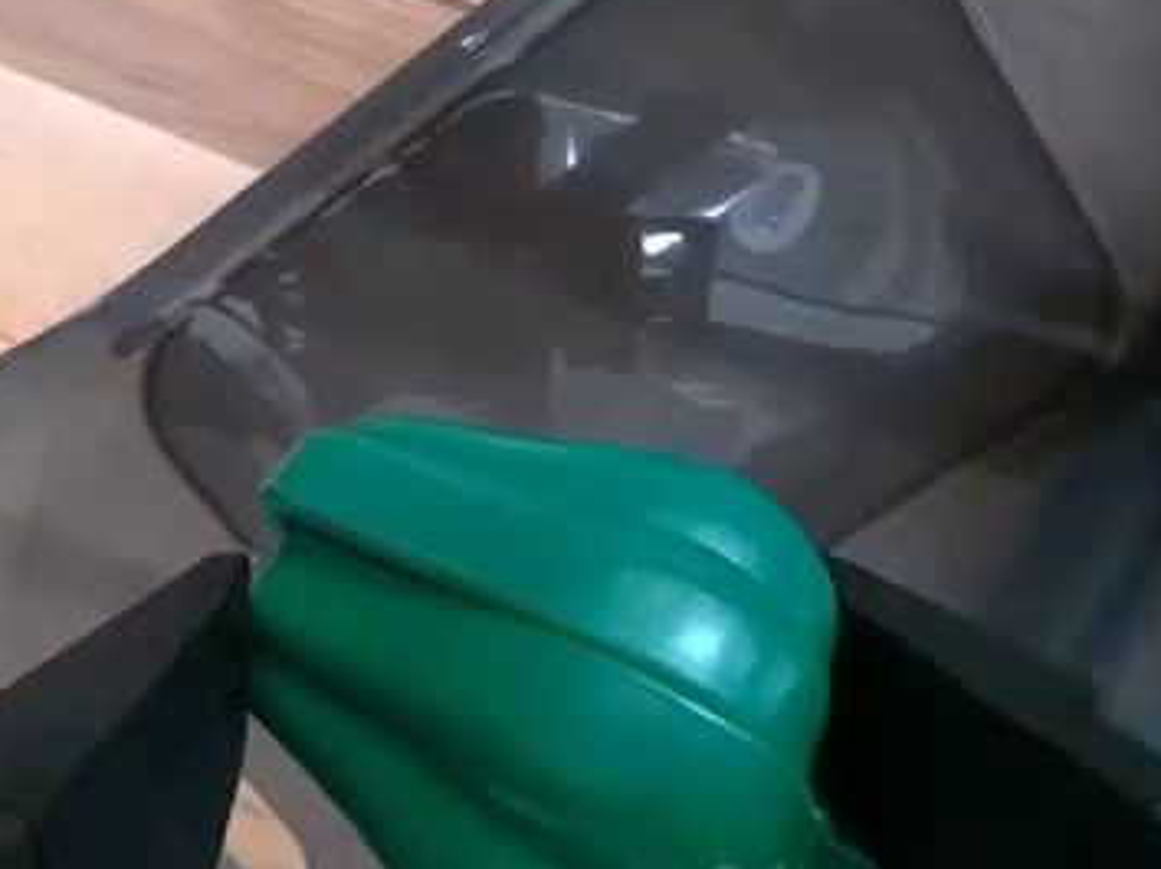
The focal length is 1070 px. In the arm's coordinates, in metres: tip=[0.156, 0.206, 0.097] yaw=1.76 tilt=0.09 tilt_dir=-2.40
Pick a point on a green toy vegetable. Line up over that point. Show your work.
Green toy vegetable: pixel (546, 657)
Where the gripper would land: (532, 596)
Error right in the image ≈ -0.001 m
Error up in the image ≈ 0.007 m (as if seen from straight overhead; perspective puts the point's pixel below the landing spot)
Image right, in the arm's axes = (cos(yaw), sin(yaw)) = (cos(1.76), sin(1.76)) = (-0.188, 0.982)
Image up, in the arm's axes = (-sin(yaw), cos(yaw)) = (-0.982, -0.188)
Move = error right × image right + error up × image up = -0.001 × (-0.188, 0.982) + 0.007 × (-0.982, -0.188) = (-0.007, -0.002) m
Goal = tip + move = (0.156, 0.206) + (-0.007, -0.002) = (0.149, 0.204) m
Distance to move = √((-0.007)² + (-0.002)²) = 0.007 m
Lined up before moving (within 0.02 m)? 0.007 < 0.02, so yes
